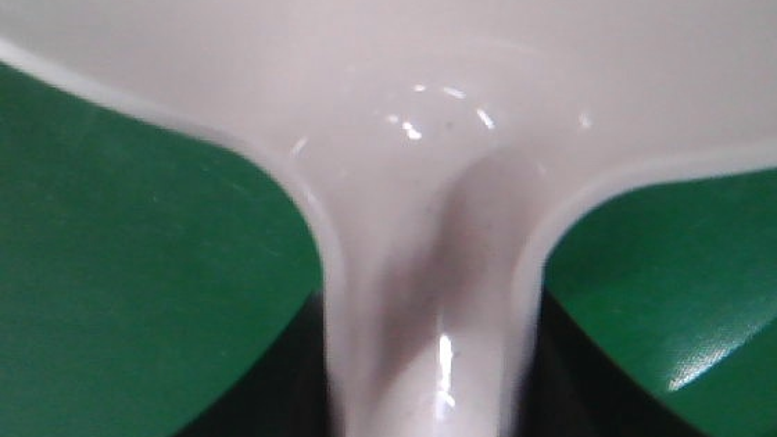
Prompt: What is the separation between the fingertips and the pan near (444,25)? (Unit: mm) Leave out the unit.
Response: 53

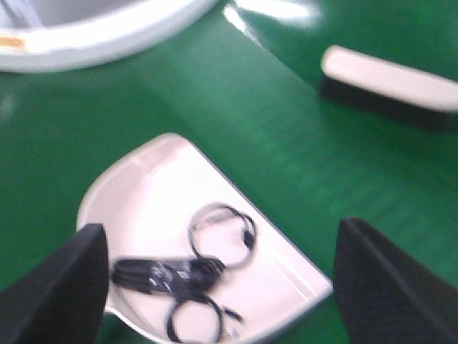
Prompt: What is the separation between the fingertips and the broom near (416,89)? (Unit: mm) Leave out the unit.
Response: 410

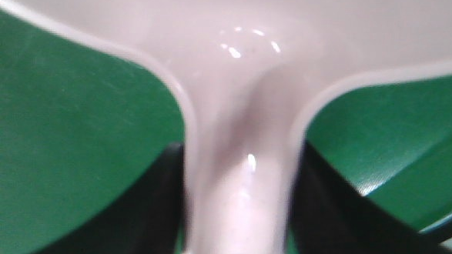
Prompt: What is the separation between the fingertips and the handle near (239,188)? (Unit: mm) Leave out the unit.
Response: 15

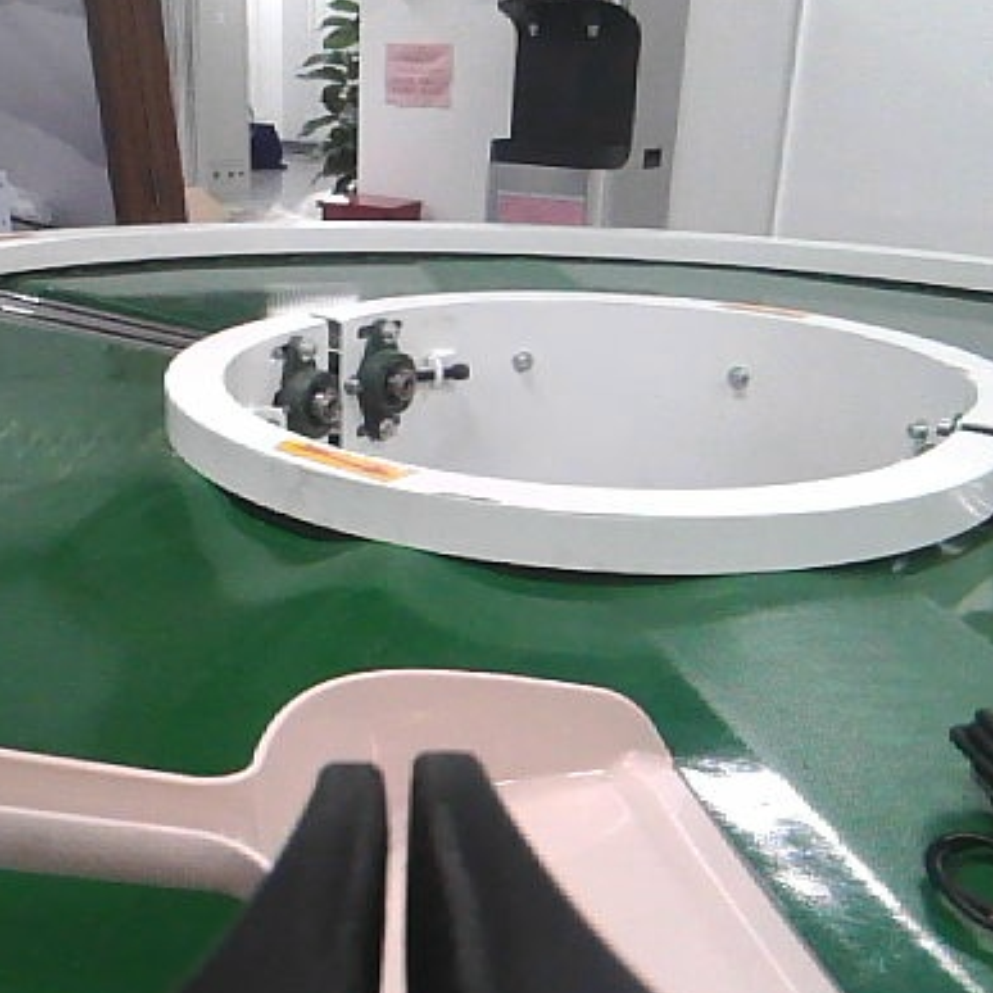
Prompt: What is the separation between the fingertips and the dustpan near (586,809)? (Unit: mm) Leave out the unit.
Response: 330

